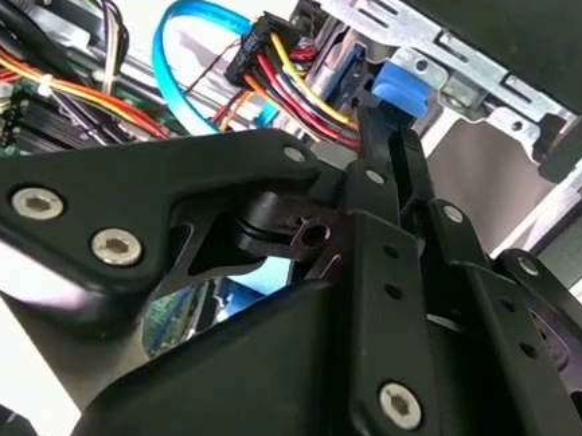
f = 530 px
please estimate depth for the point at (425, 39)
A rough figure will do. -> 13 cm.
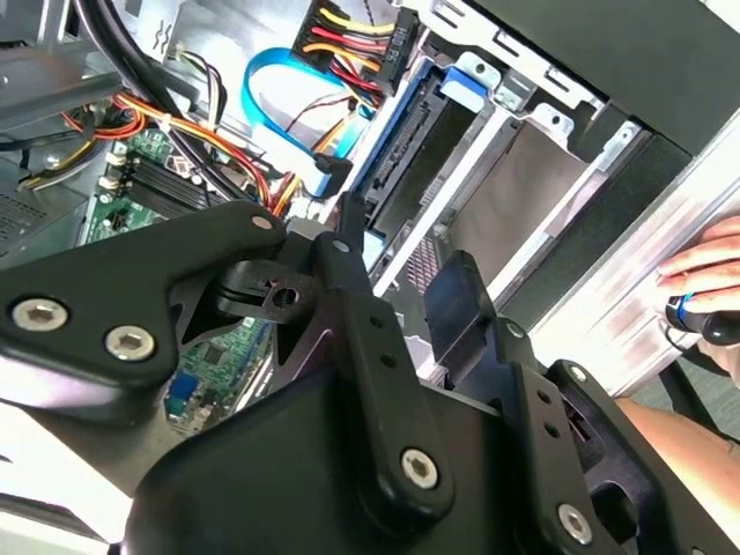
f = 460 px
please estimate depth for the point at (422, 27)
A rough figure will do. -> 16 cm.
